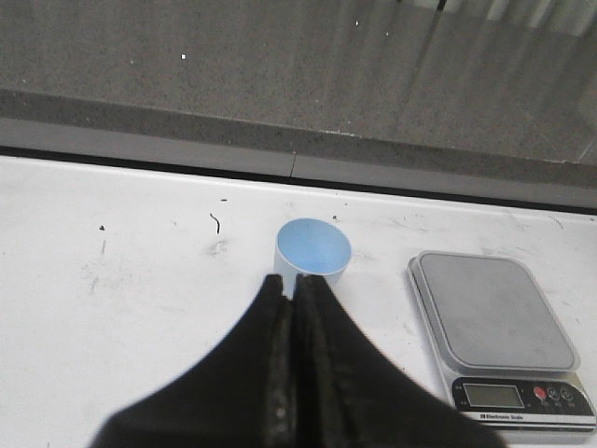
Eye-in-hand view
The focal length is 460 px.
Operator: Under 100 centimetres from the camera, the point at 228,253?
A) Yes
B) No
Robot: A
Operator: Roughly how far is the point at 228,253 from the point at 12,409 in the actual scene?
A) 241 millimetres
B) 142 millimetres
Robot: A
